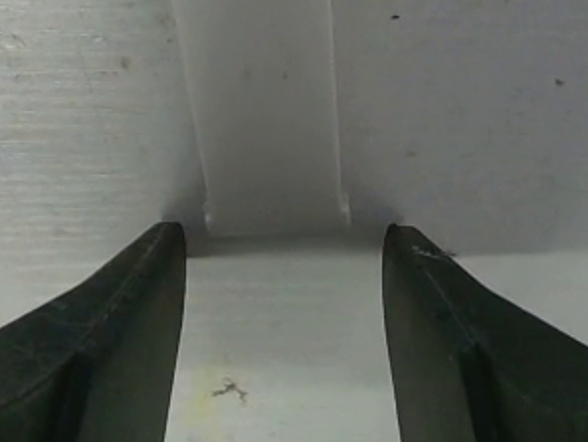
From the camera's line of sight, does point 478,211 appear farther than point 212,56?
Yes

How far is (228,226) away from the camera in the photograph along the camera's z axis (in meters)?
0.148

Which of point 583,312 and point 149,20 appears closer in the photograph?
point 149,20

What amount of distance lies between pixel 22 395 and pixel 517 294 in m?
0.115

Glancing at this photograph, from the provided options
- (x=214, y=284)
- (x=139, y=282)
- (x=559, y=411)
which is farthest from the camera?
(x=214, y=284)

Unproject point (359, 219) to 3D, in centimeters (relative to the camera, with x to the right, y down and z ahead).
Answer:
(1.2, -0.1, 14.7)

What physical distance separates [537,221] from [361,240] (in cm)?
3.3

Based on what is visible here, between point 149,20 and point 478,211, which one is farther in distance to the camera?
point 478,211

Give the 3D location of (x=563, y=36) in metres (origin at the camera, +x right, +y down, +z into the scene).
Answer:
(0.043, -0.030, 0.122)

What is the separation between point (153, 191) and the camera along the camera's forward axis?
14.3cm

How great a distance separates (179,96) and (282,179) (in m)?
0.024

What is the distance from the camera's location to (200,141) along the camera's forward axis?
0.136 m

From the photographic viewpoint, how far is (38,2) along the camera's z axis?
11.8 cm

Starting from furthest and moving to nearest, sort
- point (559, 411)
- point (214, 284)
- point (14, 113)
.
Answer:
1. point (214, 284)
2. point (14, 113)
3. point (559, 411)

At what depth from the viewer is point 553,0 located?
118 mm

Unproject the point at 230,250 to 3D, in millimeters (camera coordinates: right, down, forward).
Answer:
(-12, 5, 152)

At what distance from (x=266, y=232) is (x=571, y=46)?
0.064 m

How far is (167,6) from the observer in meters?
0.119

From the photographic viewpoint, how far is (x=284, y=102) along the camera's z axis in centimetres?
13.0

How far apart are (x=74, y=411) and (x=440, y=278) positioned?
0.055 m

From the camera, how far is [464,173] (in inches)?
5.52

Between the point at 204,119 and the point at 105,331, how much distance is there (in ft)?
0.170

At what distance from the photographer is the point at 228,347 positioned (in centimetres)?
17.1
